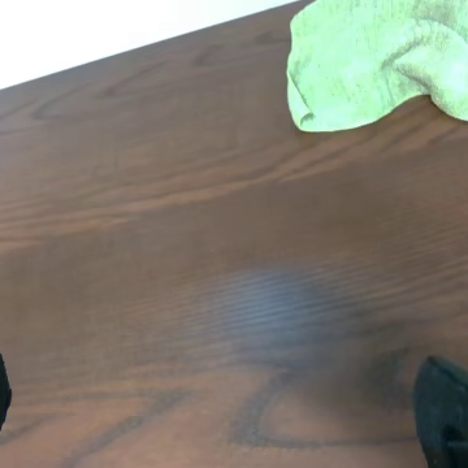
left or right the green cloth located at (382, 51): Right.
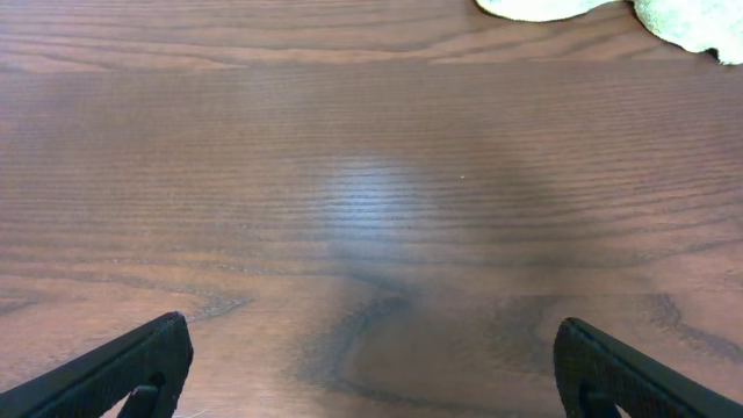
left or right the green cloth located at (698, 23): Right.
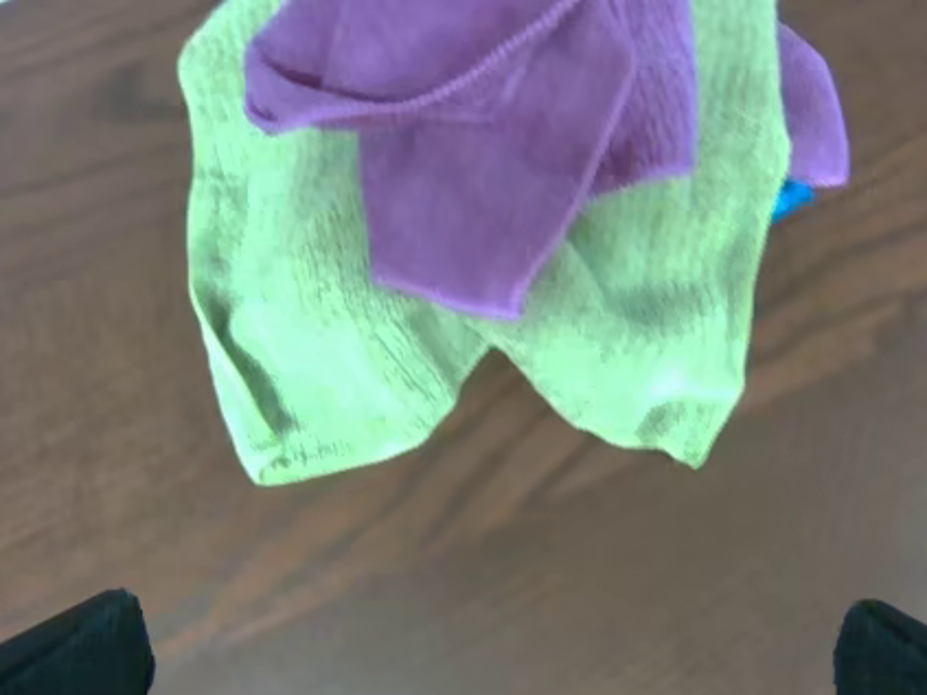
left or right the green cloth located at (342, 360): Left.
